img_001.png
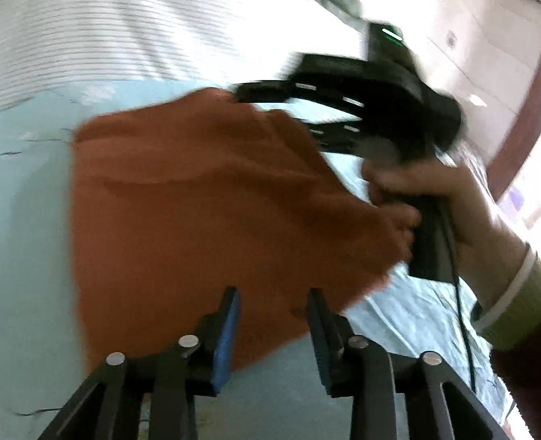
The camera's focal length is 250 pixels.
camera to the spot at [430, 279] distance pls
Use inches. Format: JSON {"estimate_in": 5.2}
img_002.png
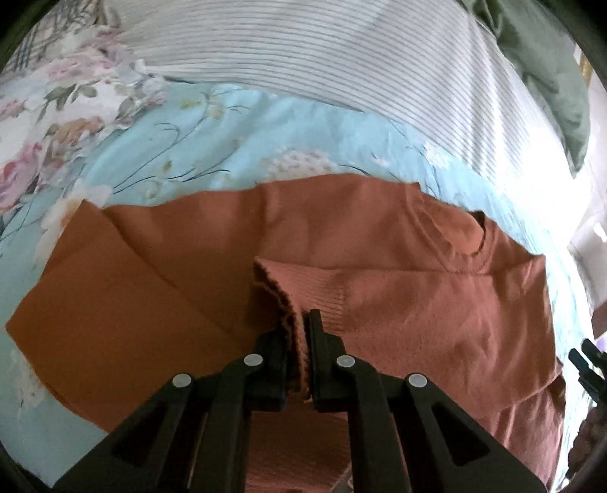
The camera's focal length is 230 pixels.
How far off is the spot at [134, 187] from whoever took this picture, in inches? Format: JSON {"estimate_in": 6.6}
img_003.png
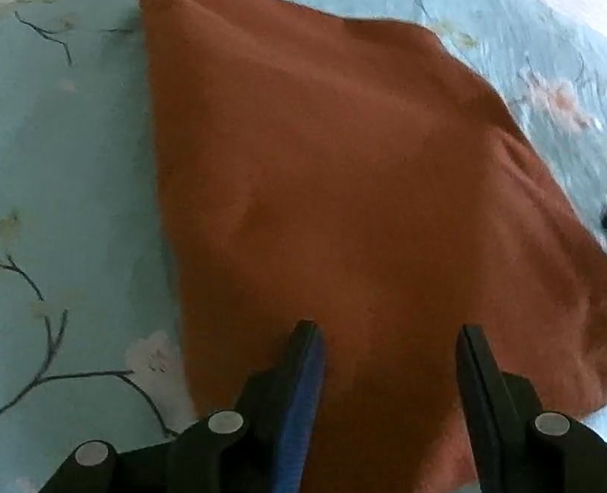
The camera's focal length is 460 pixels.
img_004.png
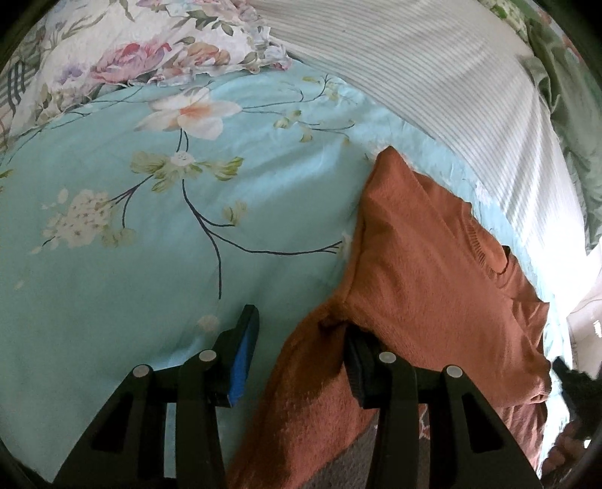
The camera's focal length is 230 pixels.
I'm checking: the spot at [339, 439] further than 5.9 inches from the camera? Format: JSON {"estimate": false}
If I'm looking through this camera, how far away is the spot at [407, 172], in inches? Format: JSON {"estimate_in": 8.1}
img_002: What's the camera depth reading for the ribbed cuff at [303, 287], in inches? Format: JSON {"estimate_in": 5.5}
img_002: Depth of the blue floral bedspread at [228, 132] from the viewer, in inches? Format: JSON {"estimate_in": 8.8}
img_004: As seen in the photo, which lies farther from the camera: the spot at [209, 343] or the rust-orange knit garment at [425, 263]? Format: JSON {"estimate": "rust-orange knit garment at [425, 263]"}
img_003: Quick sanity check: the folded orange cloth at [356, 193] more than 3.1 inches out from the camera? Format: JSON {"estimate": true}
